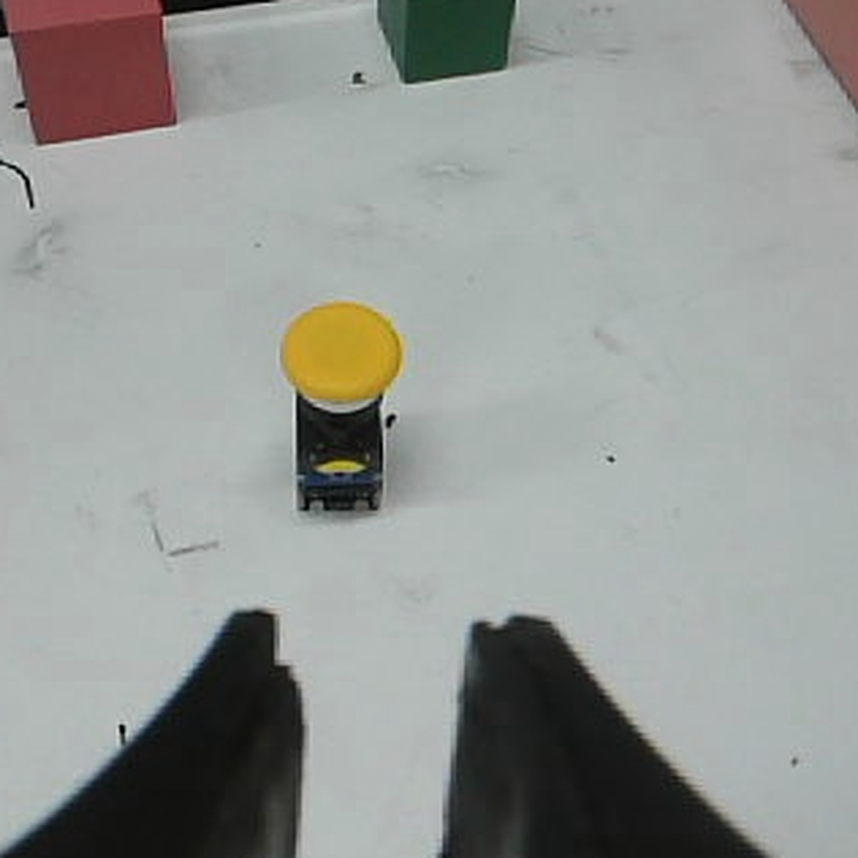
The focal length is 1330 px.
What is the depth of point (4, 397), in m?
0.480
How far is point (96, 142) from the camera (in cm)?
55.8
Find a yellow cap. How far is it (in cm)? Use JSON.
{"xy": [340, 354], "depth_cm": 40.6}
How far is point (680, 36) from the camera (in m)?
0.614
